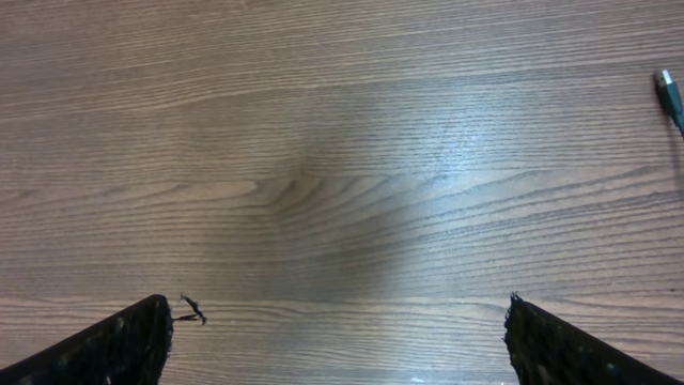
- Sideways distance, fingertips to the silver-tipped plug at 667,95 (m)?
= right: 0.286
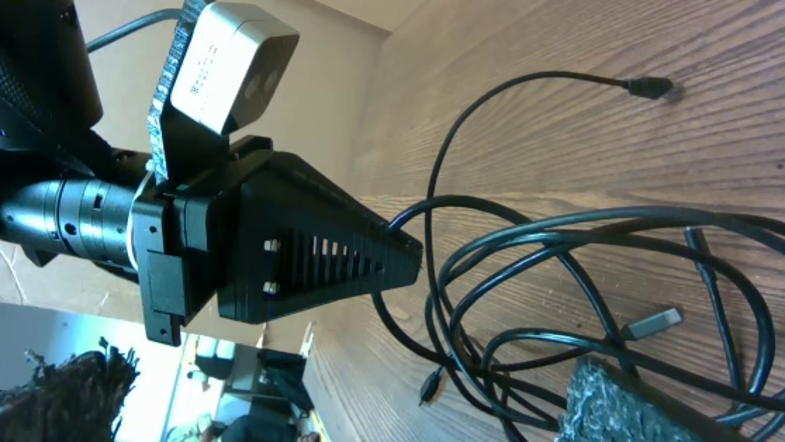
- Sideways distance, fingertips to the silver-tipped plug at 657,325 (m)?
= right: 0.190
